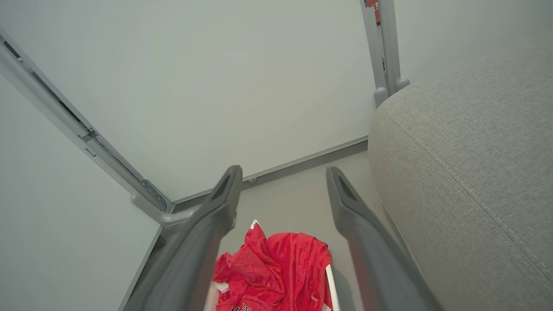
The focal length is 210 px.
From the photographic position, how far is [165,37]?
1.927 feet

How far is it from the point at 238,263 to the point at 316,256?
0.164 m

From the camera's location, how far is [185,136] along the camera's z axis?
779mm

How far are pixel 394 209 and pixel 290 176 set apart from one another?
1.800 feet

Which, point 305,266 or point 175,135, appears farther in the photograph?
point 175,135

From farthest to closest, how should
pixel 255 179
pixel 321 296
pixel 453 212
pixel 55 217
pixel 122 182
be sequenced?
1. pixel 255 179
2. pixel 122 182
3. pixel 55 217
4. pixel 321 296
5. pixel 453 212

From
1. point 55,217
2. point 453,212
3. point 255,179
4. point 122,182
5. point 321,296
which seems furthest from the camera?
point 255,179

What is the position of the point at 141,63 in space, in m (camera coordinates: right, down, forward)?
(-0.420, -0.331, 0.629)

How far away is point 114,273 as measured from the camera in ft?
2.123

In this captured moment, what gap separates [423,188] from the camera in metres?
0.284

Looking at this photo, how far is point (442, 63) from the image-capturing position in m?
0.627

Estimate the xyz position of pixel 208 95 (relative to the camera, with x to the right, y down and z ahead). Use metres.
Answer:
(-0.230, -0.250, 0.690)

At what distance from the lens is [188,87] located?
675 mm

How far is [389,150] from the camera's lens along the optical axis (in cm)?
37.1

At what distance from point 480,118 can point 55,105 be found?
1062mm

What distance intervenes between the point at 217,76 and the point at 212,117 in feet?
0.459

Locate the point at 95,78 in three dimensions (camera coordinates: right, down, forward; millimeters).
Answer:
(-589, -299, 652)

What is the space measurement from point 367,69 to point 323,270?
590 millimetres

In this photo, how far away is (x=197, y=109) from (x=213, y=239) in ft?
2.395

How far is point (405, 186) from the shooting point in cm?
32.5

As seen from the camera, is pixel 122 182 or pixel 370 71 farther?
pixel 122 182

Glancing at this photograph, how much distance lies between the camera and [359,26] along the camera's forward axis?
57.7 cm

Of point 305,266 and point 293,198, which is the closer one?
point 305,266
